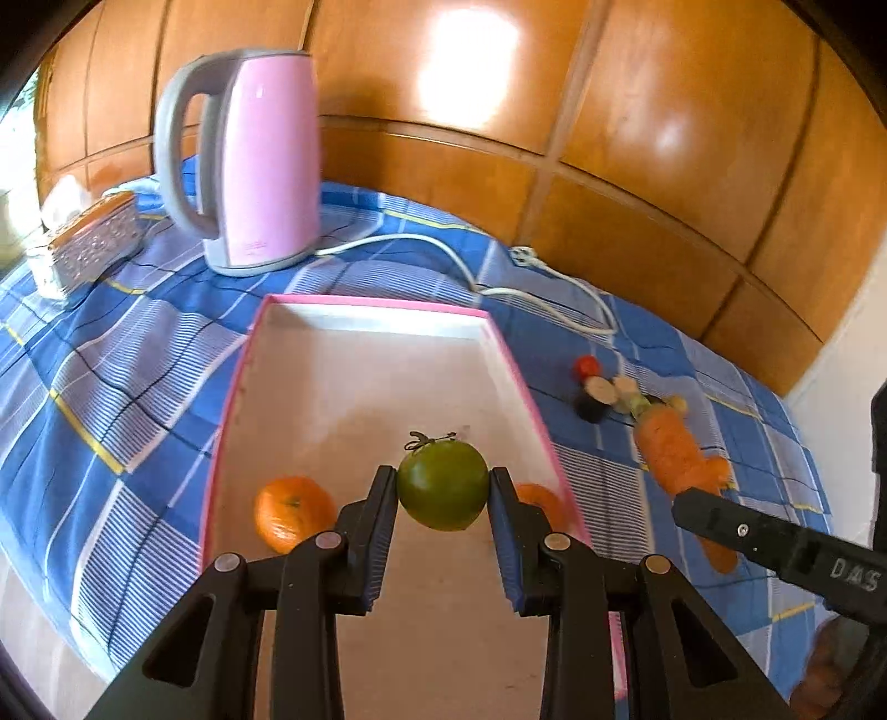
If the pink kettle seen at <256, 216> is handed over to where the green tomato seen at <442, 478> sits, which way does it travel in the image, right or left? Answer: right
If this photo were printed and then turned round through a half circle, which side would the pink kettle seen at <256, 216> be on, left or right? Answer: right
Trimming the image from the top edge downward, which of the pink kettle seen at <256, 216> or the green tomato seen at <442, 478> stays visible longer? Answer: the green tomato
